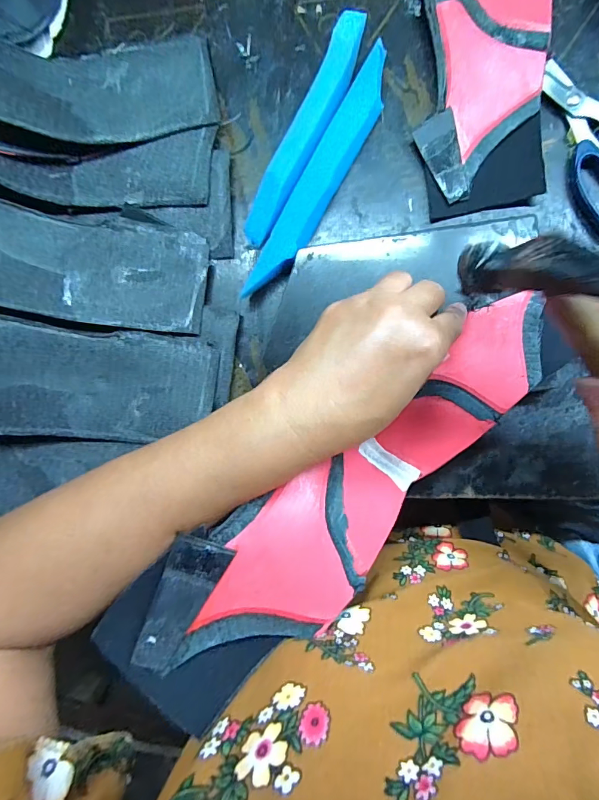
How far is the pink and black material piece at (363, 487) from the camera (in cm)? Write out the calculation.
Opposite edges: (133, 661), (540, 339)
Actual size ≈ 34.1 cm
Size in pixels = sqrt((540 - 133)^2 + (661 - 339)^2) = 519 px
Focal length ≈ 400 px
Depth = focal length * actual size / size in pixels = 400 * 34.1 / 519 = 26.3 cm
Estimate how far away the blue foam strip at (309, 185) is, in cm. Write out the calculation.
Opposite edges: (385, 47), (245, 298)
Actual size ≈ 22.8 cm
Size in pixels = sqrt((385 - 245)^2 + (298 - 47)^2) = 287 px
Depth = focal length * actual size / size in pixels = 400 * 22.8 / 287 = 31.8 cm
